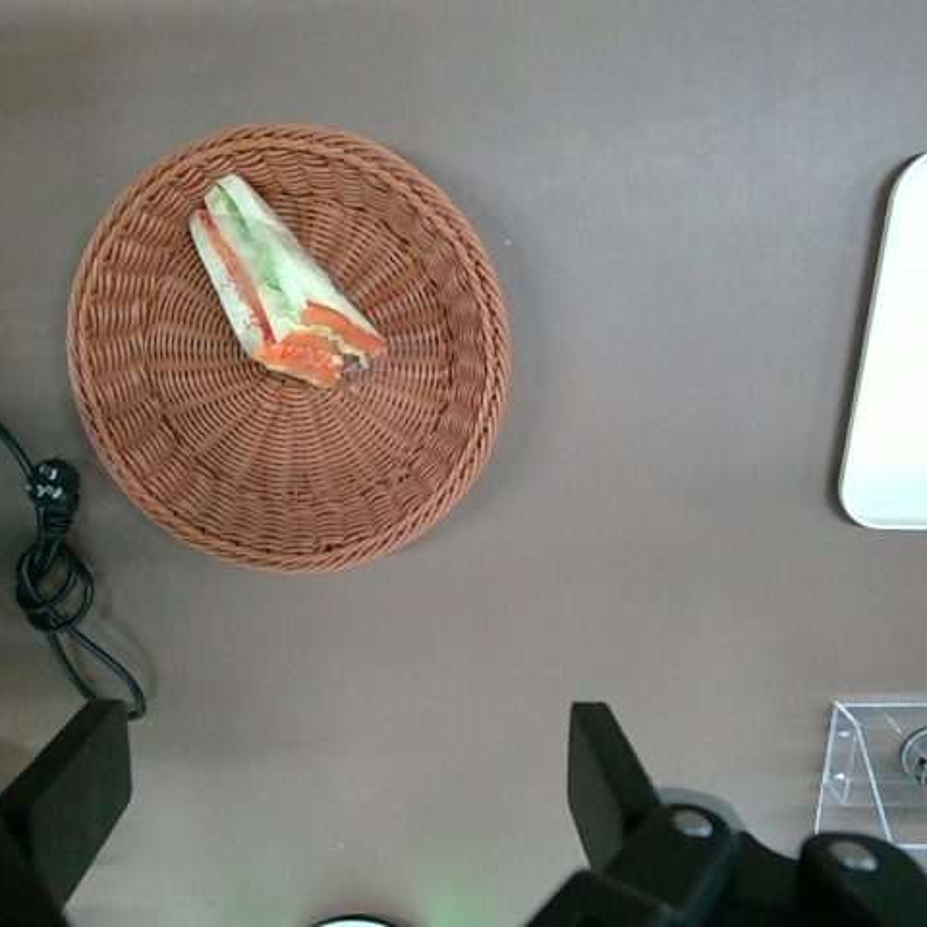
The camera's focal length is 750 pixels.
Q: Work out how far the gripper fingertips are from the basket at pixel (252,454). Give it in millimeters. Return JSON.
A: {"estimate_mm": 409}
